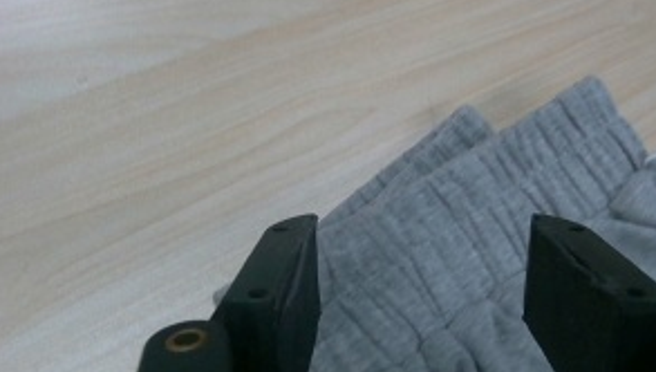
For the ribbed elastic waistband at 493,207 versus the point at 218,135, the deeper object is the point at 218,135.
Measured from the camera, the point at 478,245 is 0.157 m away.
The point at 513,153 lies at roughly 0.172 m from the camera.
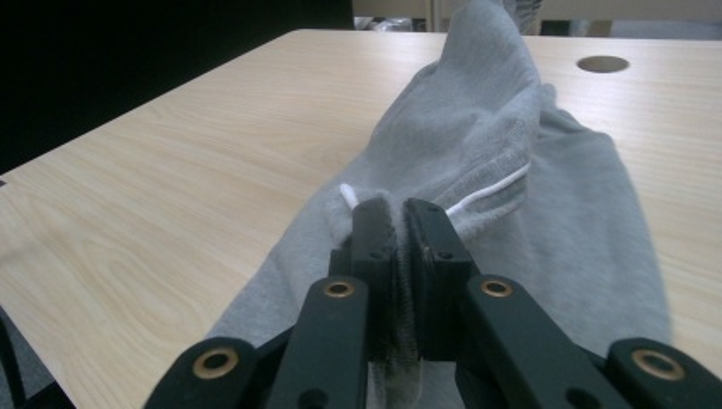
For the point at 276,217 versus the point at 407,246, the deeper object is the point at 276,217.
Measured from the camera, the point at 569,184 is 0.261 m away.
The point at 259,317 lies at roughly 0.207 m from the camera.
